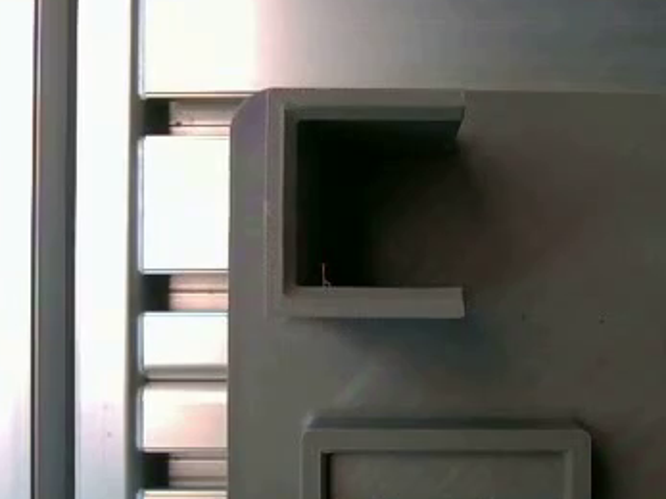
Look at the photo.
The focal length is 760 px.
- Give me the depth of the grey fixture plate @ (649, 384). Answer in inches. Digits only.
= 6.2
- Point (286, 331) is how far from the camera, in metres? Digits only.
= 0.166
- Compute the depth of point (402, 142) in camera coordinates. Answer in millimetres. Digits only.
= 149
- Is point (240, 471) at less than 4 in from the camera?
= no
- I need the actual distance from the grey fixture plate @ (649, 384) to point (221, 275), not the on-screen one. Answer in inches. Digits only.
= 3.9
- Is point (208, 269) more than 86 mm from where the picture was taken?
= yes
